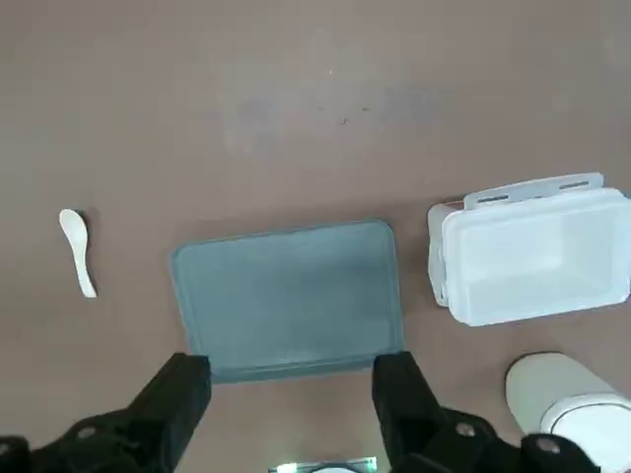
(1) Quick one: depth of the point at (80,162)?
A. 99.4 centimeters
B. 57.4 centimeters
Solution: B
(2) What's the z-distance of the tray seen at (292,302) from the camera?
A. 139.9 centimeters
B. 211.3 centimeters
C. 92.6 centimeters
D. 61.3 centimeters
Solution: D
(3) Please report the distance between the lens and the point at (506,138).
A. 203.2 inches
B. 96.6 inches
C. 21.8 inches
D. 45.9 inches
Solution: C
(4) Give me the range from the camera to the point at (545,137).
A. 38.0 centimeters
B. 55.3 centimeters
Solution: B
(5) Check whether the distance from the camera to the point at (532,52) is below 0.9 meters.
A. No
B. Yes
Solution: B
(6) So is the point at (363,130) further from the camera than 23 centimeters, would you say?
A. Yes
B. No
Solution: A
